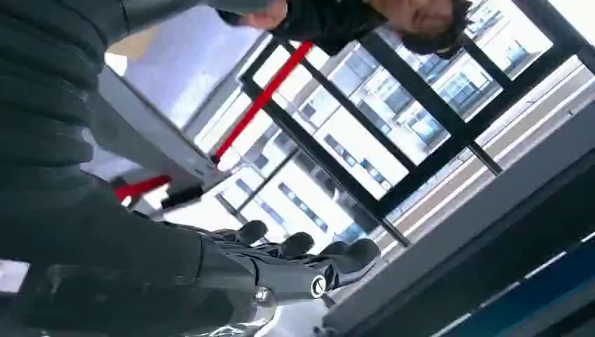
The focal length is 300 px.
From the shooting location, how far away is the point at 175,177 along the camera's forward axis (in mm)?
1341

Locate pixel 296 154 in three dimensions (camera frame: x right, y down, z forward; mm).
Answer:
(-21, -217, 3977)

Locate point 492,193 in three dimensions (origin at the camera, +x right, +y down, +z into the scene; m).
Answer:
(1.974, 0.230, 3.052)

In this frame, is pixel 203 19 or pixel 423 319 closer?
pixel 203 19

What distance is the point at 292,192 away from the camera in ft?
13.449

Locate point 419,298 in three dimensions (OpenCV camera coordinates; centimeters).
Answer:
(133.5, 140.3, 330.4)

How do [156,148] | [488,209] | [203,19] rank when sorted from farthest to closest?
[488,209] > [203,19] > [156,148]

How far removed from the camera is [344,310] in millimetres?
3682

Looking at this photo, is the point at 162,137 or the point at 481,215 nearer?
the point at 162,137

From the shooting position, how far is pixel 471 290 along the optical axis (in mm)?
3150

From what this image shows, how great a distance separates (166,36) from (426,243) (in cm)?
314.0

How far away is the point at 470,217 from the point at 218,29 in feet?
9.972

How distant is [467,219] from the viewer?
3148mm

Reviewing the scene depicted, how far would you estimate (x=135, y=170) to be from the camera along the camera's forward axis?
3.295 meters

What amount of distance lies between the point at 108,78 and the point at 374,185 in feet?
9.817

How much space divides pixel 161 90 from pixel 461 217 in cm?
316.7

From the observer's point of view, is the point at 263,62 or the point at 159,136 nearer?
the point at 159,136

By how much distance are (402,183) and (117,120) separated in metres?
3.055

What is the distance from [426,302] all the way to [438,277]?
1.090 ft

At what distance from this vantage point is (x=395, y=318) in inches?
134.21

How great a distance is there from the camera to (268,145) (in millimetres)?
4128

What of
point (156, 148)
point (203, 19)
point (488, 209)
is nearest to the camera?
point (156, 148)

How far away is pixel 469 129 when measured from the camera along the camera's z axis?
3.251m
